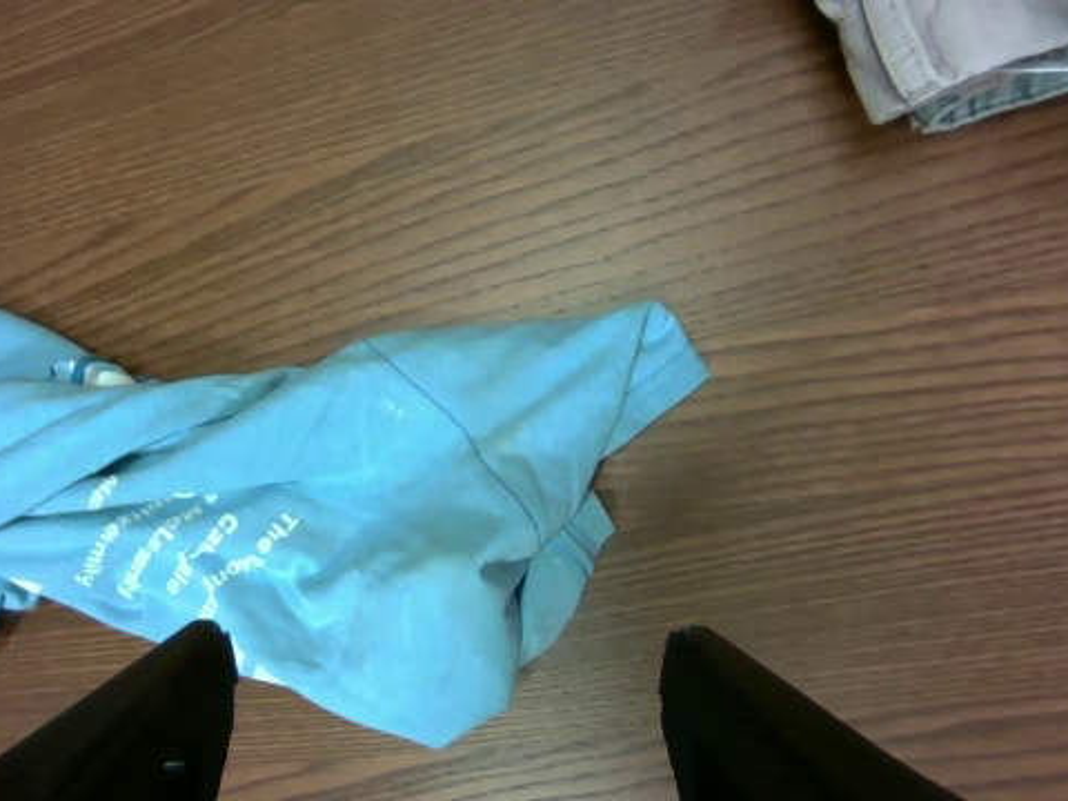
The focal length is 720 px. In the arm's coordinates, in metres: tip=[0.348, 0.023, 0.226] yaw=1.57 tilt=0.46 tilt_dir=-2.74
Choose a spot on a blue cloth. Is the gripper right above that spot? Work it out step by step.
Blue cloth: at (341, 503)
Going straight down, the gripper lands at: (545, 474)
Error right in the image ≈ -0.090 m
Error up in the image ≈ -0.015 m
Image right, in the arm's axes = (cos(yaw), sin(yaw)) = (cos(1.57), sin(1.57)) = (0.001, 1.000)
Image up, in the arm's axes = (-sin(yaw), cos(yaw)) = (-1.000, 0.001)
Move = error right · image right + error up · image up = -0.090 · (0.001, 1.000) + (-0.015) · (-1.000, 0.001) = (0.015, -0.090) m
Target = tip + move = (0.348, 0.023) + (0.015, -0.090) = (0.363, -0.067) m
Length of the move = √(0.015² + (-0.090)²) = 0.091 m
Lined up (within 0.02 m)? 0.091 ≥ 0.02, so no
